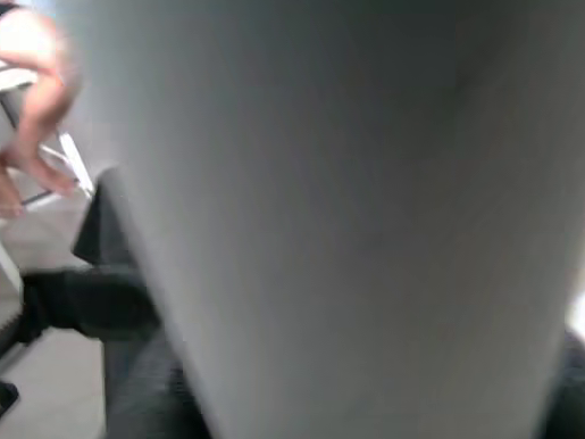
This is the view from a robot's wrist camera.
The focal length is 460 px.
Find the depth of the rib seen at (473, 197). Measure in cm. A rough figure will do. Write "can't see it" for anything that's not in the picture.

can't see it

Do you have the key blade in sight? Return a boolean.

false

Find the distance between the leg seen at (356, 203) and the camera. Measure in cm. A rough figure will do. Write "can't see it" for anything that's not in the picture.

5

